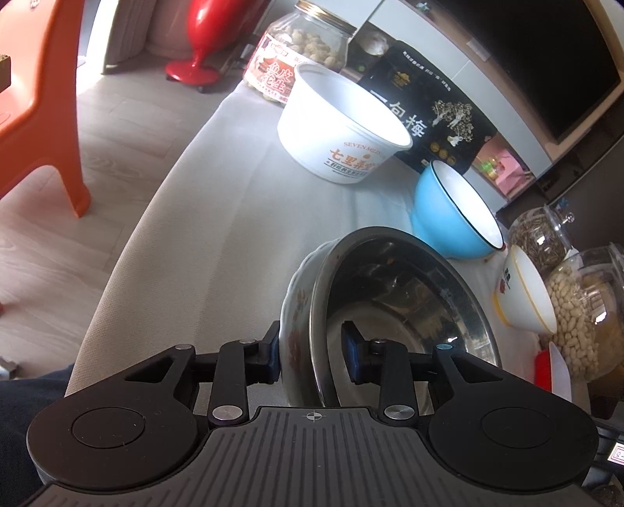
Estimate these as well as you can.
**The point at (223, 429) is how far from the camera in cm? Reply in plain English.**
Depth: 5.3 cm.

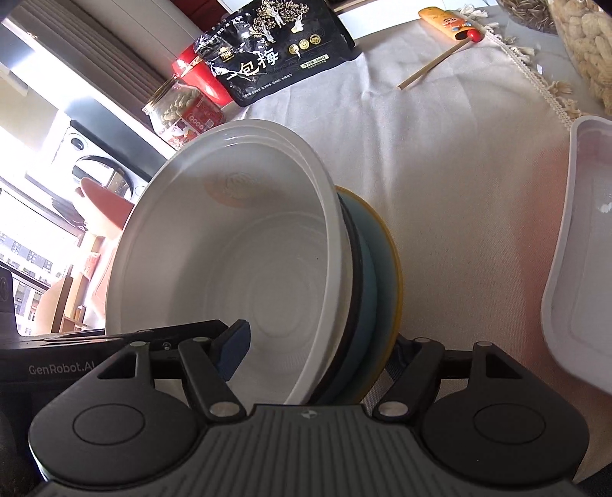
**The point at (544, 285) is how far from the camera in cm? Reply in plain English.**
Depth: 12.8 cm.

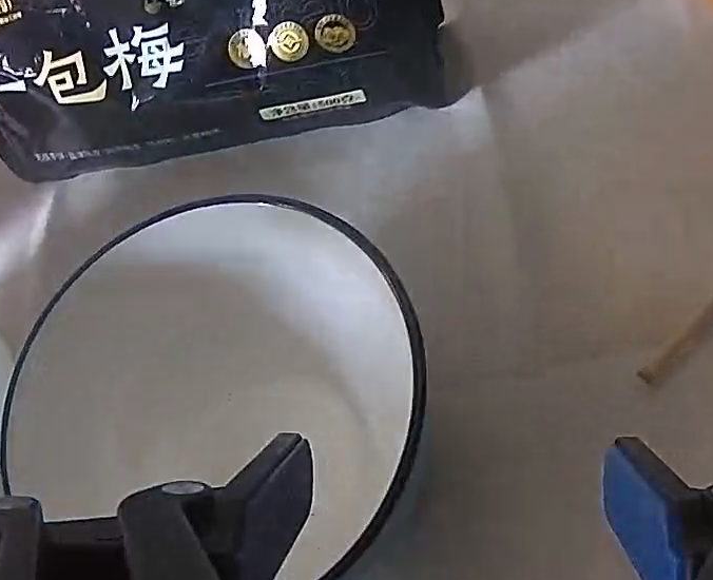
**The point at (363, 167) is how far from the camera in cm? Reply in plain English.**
Depth: 34.4 cm.

